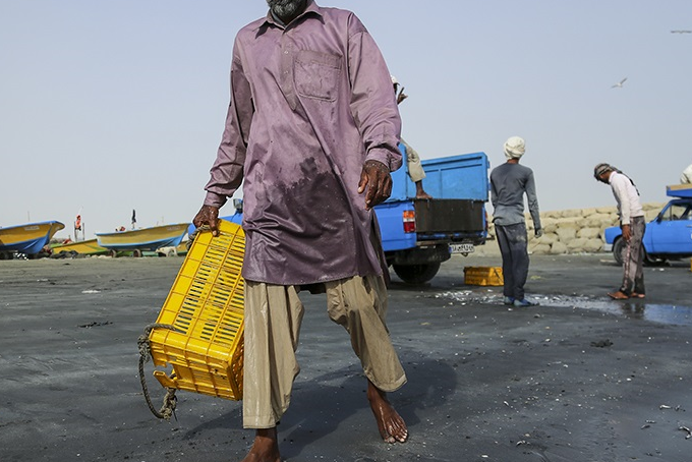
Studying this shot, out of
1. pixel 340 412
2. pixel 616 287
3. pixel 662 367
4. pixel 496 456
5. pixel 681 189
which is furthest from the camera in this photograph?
pixel 681 189

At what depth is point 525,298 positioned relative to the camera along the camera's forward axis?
910cm

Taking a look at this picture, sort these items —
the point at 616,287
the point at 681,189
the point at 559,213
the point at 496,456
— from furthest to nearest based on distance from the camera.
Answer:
the point at 559,213, the point at 681,189, the point at 616,287, the point at 496,456

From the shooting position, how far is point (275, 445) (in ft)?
8.63

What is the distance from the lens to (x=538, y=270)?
16.3 m

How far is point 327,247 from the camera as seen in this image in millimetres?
2760

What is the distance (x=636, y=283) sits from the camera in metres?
9.53

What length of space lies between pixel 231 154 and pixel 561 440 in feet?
6.42

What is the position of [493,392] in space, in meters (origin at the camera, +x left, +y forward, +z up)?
(-0.84, 3.91, -0.92)

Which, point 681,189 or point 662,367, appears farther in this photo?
point 681,189

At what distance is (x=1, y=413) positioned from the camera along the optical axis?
3.27 m

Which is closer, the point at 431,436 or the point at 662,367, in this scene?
the point at 431,436

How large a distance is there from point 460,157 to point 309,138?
1015cm

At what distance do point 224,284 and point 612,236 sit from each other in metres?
17.3

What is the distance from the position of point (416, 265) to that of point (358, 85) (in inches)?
355

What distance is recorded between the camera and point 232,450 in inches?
111

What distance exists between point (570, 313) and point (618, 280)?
587cm

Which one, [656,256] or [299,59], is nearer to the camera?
[299,59]

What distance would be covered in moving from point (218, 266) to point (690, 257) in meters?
16.8

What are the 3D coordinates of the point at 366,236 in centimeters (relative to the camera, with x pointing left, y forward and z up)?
(-9, 284, -2)

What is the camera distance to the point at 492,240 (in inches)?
1104

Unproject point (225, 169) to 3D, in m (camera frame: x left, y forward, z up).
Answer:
(0.56, 3.09, 0.29)

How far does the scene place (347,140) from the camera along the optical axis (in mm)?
2856
